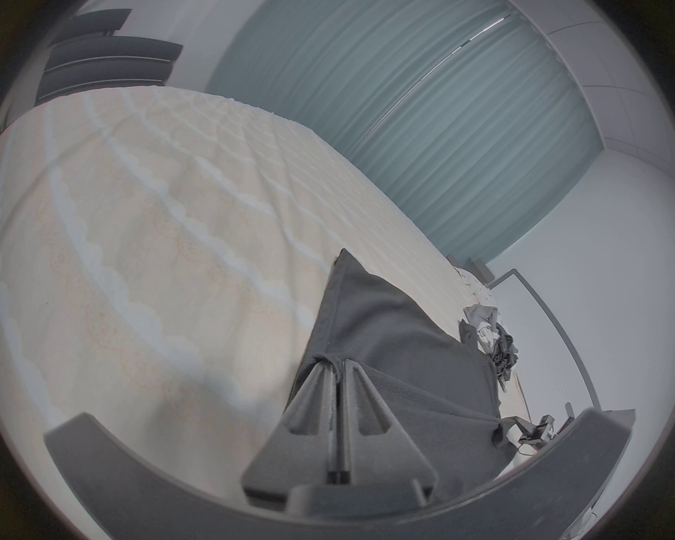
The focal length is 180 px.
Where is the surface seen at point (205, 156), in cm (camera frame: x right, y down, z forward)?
(-16.6, -14.4, 17.7)

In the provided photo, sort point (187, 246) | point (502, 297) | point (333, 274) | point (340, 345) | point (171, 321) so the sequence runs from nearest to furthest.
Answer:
1. point (171, 321)
2. point (187, 246)
3. point (340, 345)
4. point (333, 274)
5. point (502, 297)

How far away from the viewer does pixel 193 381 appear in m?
0.07

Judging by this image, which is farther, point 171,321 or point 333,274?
point 333,274

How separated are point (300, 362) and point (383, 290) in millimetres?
154

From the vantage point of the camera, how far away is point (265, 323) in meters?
0.12

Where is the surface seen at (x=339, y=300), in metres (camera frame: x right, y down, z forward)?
(0.003, 0.030, 0.180)

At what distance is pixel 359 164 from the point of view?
1.33 meters

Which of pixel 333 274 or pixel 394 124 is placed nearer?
pixel 333 274

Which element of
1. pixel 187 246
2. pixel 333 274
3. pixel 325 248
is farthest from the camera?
pixel 325 248

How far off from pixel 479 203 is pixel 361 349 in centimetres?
178.9

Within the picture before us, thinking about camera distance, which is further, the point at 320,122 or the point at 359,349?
the point at 320,122

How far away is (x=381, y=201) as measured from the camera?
79.4cm

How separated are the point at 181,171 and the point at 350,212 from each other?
12.34 inches

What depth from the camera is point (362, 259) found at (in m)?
0.29

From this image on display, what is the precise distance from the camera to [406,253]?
50.9 centimetres

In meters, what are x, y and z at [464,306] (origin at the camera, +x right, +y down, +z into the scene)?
(0.574, 0.160, 0.707)

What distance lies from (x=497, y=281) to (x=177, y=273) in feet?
7.09

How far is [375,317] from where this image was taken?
0.20 m

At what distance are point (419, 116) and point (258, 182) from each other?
1508 millimetres

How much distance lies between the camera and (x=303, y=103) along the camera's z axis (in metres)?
1.11

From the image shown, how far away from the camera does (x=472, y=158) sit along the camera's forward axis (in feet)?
3.63

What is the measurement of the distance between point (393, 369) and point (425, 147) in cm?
158.0
